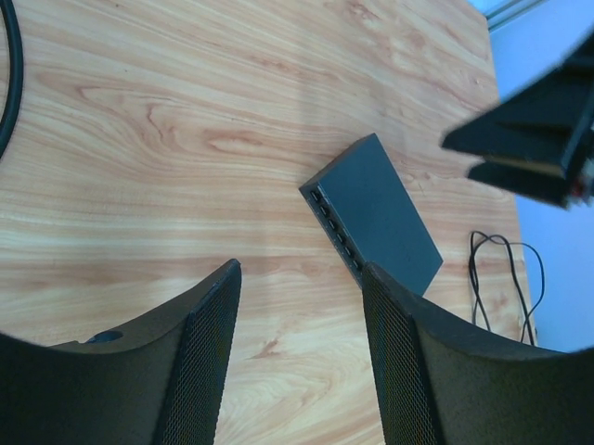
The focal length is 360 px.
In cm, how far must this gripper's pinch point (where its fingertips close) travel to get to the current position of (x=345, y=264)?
18.5

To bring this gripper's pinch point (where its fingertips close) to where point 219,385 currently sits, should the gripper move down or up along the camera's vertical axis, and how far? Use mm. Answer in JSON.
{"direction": "down", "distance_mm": 31}

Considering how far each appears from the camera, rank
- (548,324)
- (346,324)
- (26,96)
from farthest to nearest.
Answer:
(548,324) > (346,324) > (26,96)

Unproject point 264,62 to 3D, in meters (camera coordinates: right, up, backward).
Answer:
(-0.033, 0.140, -0.310)

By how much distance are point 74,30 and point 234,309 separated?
0.673ft

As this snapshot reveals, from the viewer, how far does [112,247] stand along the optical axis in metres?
0.213

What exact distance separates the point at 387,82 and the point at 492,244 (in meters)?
0.283

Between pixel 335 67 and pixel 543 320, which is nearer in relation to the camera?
pixel 335 67

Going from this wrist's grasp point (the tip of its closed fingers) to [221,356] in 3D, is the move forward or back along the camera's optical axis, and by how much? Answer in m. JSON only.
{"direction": "back", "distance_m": 0.032}

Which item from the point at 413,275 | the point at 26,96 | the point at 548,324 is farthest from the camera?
the point at 548,324

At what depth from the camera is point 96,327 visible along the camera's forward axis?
0.661ft

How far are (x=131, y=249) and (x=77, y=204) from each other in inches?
1.54

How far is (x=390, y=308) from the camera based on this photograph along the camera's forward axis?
0.346ft

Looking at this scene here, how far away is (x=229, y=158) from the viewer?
10.76 inches

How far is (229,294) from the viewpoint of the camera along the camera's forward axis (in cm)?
12.8

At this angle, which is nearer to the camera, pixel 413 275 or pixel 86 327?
pixel 86 327

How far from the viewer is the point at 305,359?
0.945ft

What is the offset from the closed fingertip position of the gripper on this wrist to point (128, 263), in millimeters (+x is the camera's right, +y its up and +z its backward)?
(-104, -3, -69)

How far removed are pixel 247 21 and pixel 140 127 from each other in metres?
0.142

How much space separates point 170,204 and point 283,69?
0.165 meters

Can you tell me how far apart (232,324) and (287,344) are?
6.10 inches

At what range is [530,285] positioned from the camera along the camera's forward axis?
62.6cm

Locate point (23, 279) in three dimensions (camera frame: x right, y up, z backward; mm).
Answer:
(-144, -28, -185)

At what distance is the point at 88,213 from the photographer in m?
0.208

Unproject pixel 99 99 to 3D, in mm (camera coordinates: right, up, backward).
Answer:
(-126, 78, -222)

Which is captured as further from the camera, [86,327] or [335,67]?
[335,67]

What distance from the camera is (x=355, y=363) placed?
0.320 m
